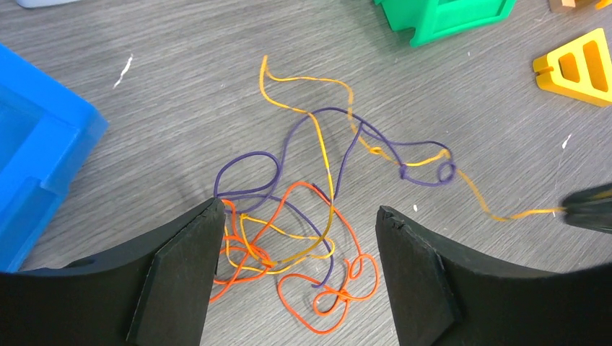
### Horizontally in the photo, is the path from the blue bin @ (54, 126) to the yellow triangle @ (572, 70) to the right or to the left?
Right.

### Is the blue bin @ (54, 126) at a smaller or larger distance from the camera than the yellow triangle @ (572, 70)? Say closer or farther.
Closer.

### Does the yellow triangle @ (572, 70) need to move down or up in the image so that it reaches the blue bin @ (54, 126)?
Down.

